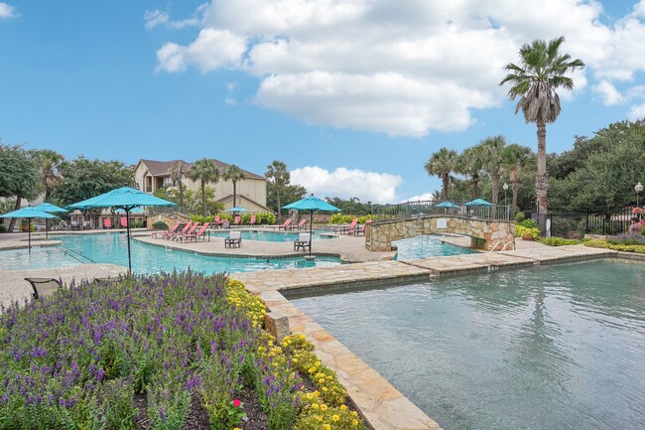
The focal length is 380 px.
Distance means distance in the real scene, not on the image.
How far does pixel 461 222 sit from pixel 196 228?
596 inches

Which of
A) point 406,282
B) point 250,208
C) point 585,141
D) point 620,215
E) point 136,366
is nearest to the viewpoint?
point 136,366

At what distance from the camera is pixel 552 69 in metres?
22.2

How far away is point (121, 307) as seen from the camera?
4375 mm

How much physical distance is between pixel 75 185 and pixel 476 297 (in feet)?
128

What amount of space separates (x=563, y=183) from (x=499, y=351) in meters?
30.8

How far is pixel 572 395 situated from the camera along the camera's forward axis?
13.9 feet

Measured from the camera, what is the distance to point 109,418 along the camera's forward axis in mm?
2432

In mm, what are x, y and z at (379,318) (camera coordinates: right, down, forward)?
(1030, 1862, 6883)

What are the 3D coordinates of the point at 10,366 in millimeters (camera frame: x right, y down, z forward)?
(-2376, 1156, 2904)

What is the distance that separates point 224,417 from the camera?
2.63 meters

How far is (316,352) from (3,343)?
10.2ft

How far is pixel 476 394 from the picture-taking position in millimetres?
4188

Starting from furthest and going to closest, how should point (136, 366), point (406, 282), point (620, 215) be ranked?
point (620, 215)
point (406, 282)
point (136, 366)

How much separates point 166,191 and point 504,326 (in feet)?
150

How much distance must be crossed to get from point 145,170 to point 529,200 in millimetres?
46938

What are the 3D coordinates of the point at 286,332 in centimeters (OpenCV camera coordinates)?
(-45, 146, 475)

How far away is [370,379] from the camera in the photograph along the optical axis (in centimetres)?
384

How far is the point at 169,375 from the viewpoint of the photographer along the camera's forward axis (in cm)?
276

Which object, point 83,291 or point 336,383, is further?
point 83,291

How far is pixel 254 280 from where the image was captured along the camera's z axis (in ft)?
29.4

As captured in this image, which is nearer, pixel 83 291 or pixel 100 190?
pixel 83 291

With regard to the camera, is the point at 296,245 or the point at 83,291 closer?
the point at 83,291
